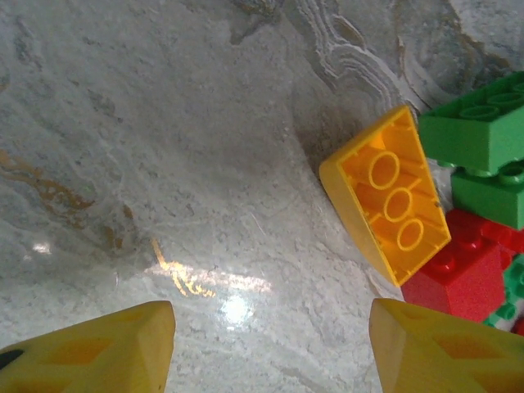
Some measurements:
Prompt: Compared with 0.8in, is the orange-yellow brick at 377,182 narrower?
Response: nope

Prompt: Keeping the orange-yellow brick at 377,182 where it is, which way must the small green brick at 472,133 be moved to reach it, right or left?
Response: left

